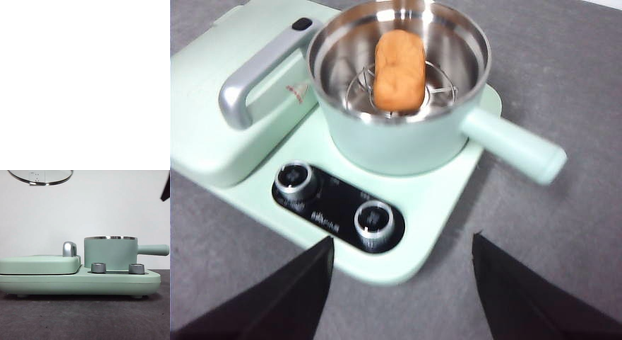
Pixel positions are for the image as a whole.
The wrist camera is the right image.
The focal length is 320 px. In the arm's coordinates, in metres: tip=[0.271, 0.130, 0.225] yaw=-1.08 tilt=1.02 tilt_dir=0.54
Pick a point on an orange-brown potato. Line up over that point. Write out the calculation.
Orange-brown potato: at (397, 68)
Where the gripper would land: (418, 339)
Error right in the picture ≈ -0.009 m
Error up in the picture ≈ 0.180 m
Picture right, in the arm's axes = (cos(yaw), sin(yaw)) = (cos(-1.08), sin(-1.08)) = (0.471, -0.882)
Picture up, in the arm's axes = (-sin(yaw), cos(yaw)) = (0.882, 0.471)
Move = error right × picture right + error up × picture up = -0.009 × (0.471, -0.882) + 0.180 × (0.882, 0.471) = (0.155, 0.093) m
New position = tip + move = (0.271, 0.130) + (0.155, 0.093) = (0.426, 0.223) m
Length of the move = √(0.155² + 0.093²) = 0.181 m
Already lined up (within 0.02 m)? 0.181 ≥ 0.02, so no
